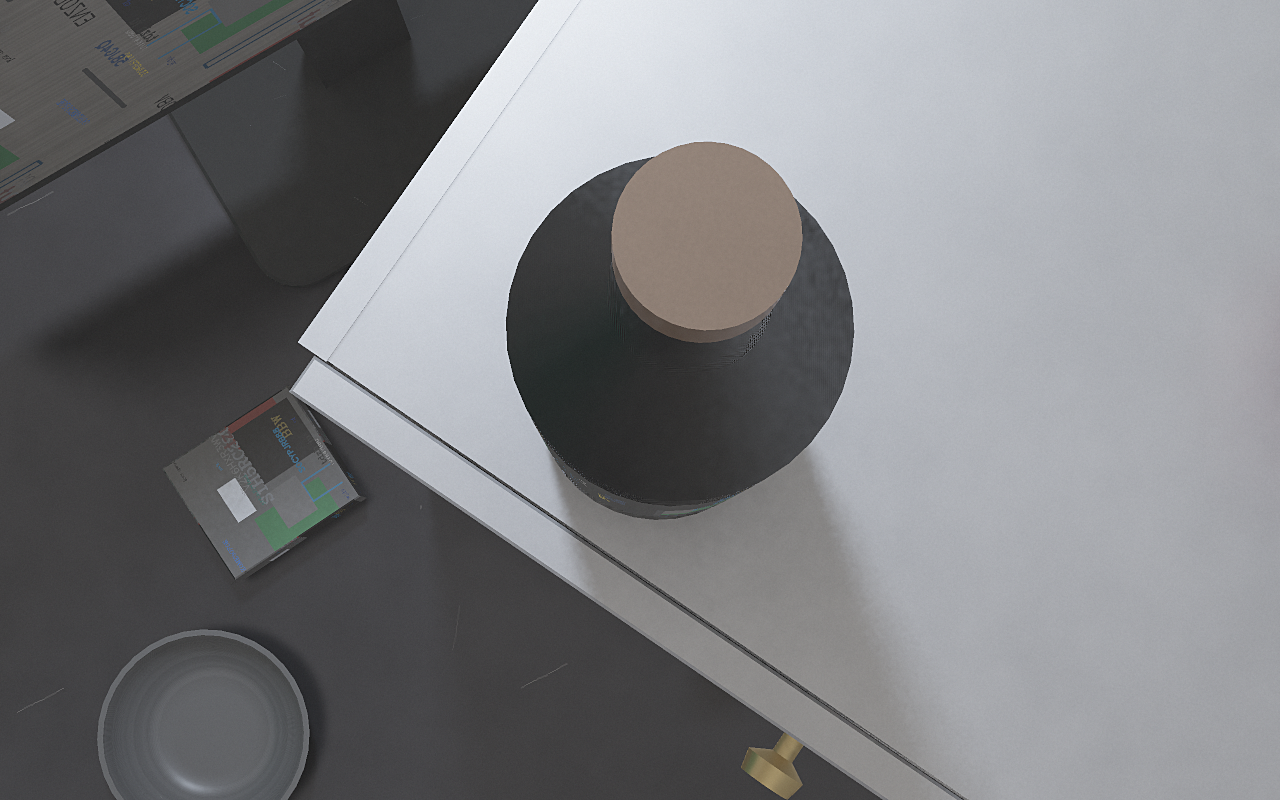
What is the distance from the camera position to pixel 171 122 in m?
1.05

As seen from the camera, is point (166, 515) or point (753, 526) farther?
point (166, 515)

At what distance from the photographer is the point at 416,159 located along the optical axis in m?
1.05

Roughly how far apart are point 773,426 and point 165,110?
598mm

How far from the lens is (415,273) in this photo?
598 mm

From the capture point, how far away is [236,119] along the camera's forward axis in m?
1.05

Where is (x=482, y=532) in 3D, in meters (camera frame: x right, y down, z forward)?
(-0.087, 0.073, 1.039)

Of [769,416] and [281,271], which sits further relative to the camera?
[281,271]

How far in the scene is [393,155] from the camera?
104.6 cm

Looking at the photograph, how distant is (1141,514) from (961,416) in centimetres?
6.4

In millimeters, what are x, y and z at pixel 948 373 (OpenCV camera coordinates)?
(98, -8, 598)

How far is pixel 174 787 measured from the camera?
3.336ft

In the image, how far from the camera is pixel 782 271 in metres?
0.29

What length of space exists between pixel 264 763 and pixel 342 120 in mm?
355

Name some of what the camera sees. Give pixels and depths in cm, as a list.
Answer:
- bottle [679,330]: 30.0 cm
- box [264,483]: 101.1 cm

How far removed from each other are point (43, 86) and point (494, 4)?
1.049ft

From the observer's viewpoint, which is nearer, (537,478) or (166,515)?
(537,478)

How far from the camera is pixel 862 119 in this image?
0.60 metres
